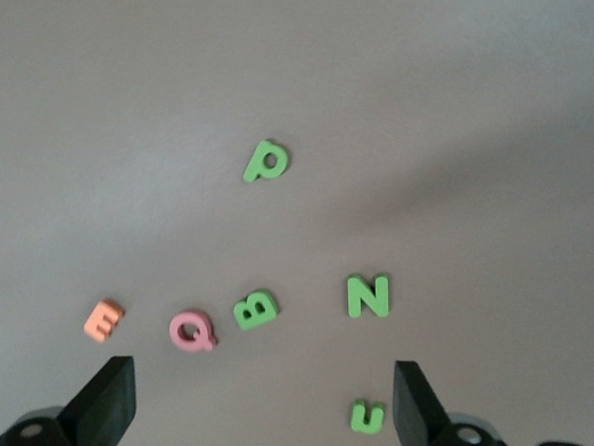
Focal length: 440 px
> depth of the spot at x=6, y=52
Roughly 32.4 cm.
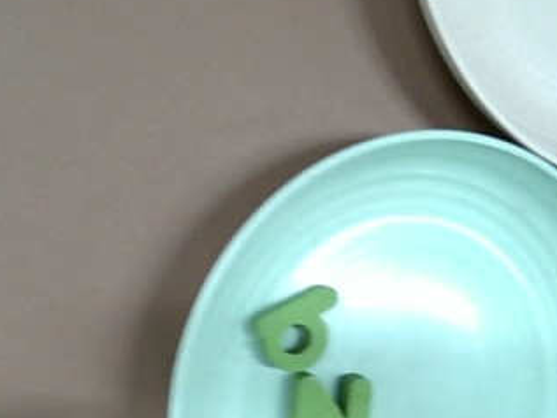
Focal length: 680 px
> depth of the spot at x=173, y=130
Roughly 23.9 cm.
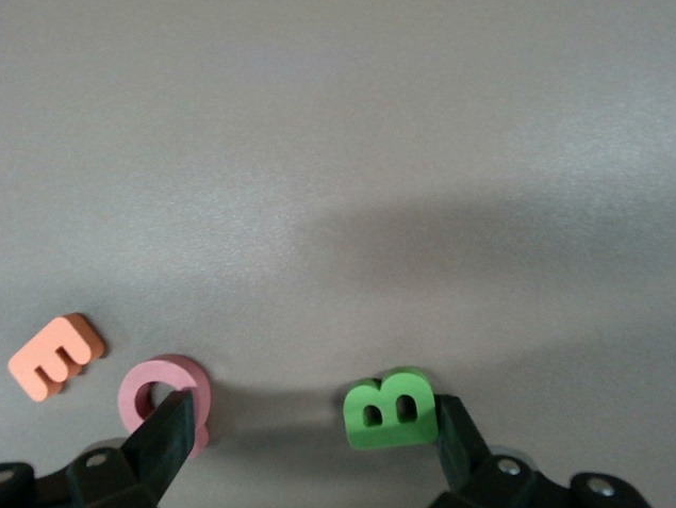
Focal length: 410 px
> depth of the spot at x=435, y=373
Roughly 14.4 cm.
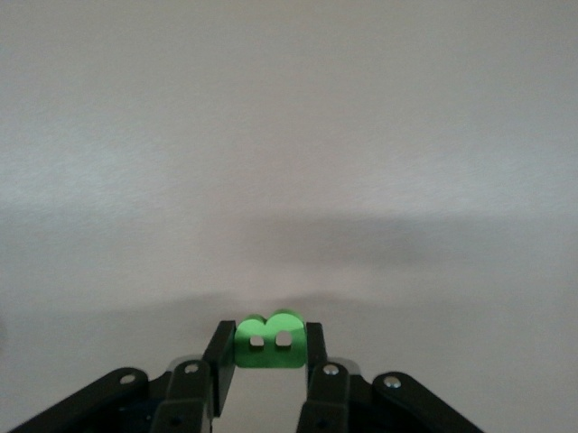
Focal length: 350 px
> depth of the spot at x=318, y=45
Roughly 20.8 cm.
